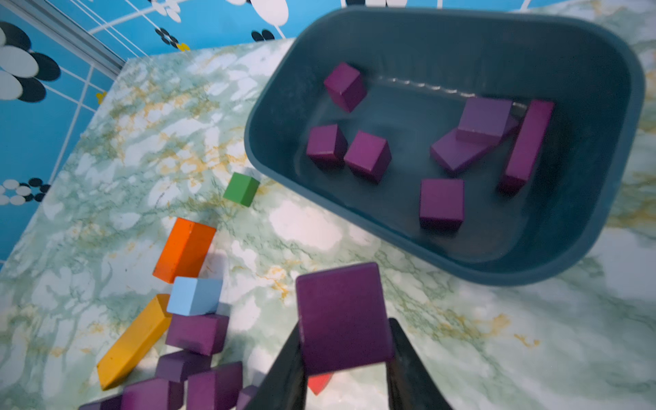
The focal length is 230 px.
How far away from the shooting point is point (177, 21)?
0.38 meters

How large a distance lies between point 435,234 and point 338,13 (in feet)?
0.67

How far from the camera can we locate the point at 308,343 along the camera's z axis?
7.3cm

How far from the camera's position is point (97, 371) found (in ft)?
0.77

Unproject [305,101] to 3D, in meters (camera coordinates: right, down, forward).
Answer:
(-0.037, -0.099, 0.244)

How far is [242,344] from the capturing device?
0.21m

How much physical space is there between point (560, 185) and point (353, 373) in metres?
0.19

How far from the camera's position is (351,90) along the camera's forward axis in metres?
0.23

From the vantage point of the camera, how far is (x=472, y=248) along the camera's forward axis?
0.17 meters

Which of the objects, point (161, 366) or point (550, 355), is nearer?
point (550, 355)

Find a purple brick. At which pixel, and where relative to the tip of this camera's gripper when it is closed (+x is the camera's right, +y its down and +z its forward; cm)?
(342, 315), offset (0.0, -1.5, -2.0)

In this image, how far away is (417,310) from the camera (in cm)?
17.5

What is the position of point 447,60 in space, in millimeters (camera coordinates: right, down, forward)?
(91, -111, 195)

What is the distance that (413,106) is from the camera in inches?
8.90

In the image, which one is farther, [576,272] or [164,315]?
[164,315]

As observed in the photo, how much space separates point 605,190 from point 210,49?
50.7cm

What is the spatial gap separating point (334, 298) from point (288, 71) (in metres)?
0.21

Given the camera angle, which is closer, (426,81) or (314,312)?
(314,312)
